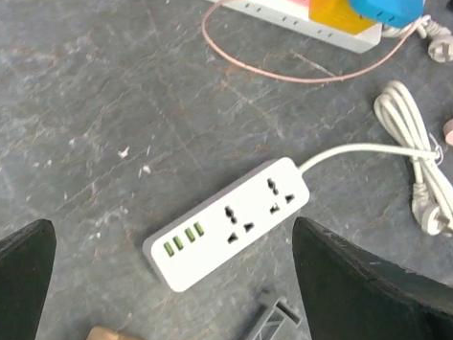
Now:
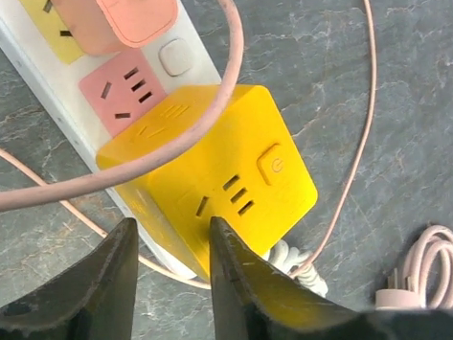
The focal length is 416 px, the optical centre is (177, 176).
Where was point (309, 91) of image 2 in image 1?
out of view
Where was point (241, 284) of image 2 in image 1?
on the gripper
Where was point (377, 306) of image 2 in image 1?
[446, 137]
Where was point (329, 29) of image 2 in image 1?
out of view
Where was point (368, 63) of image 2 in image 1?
out of view
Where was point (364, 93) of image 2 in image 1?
out of view
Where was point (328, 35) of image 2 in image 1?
out of view
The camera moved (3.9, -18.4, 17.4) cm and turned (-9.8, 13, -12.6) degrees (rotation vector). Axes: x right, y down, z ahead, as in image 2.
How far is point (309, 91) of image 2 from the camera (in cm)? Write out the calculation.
In image 1: out of view, so can't triangulate
Estimated depth ≈ 28.6 cm
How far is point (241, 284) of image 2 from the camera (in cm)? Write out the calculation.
In image 1: it moves with the camera, so can't triangulate
Estimated depth ≈ 8.8 cm
